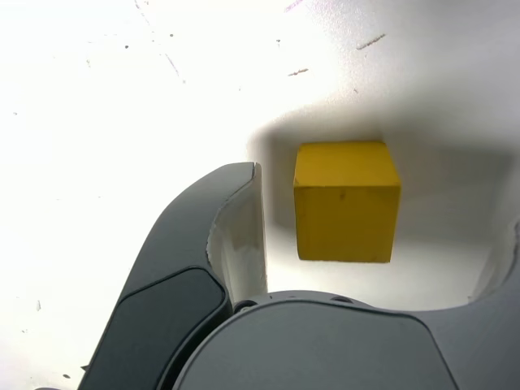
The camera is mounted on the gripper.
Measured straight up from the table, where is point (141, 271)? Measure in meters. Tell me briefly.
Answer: It's 0.097 m up.
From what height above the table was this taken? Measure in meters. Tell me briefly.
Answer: The camera is at 0.144 m.
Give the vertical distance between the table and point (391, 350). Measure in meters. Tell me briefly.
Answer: Its height is 0.113 m.
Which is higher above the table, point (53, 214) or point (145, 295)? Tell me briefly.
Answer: It's point (145, 295).
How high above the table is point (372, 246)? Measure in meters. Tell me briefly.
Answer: It's 0.039 m up.
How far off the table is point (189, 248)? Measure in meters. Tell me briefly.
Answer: It's 0.090 m up.
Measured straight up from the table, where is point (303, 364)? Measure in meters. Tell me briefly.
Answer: It's 0.117 m up.
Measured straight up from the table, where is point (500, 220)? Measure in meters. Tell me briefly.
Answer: Its height is 0.000 m.
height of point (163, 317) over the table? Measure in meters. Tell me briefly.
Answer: It's 0.109 m up.
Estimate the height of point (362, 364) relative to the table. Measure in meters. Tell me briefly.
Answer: Its height is 0.116 m.
